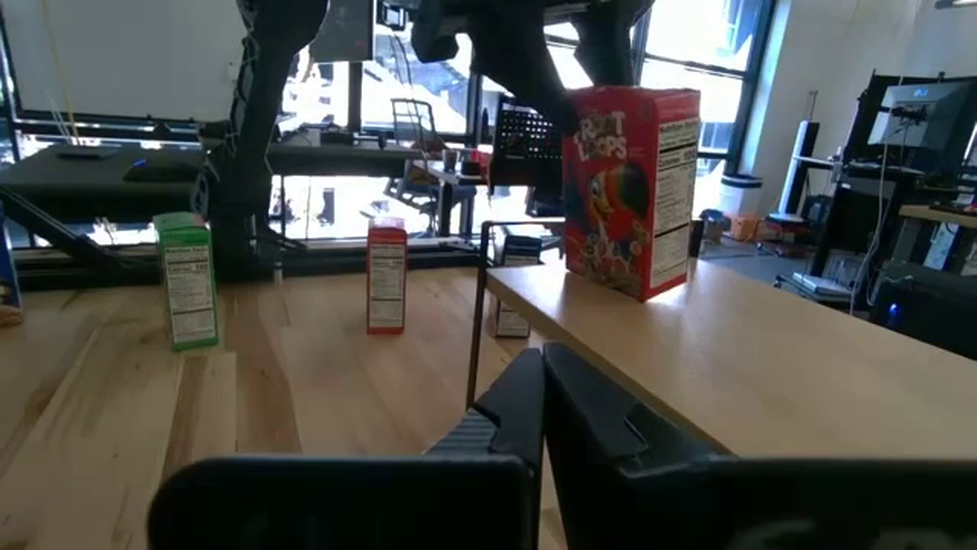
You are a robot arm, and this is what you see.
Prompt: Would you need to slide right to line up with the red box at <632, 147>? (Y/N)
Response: Y

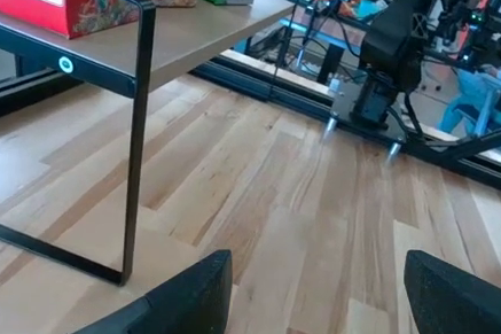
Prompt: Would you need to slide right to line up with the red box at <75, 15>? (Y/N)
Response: N

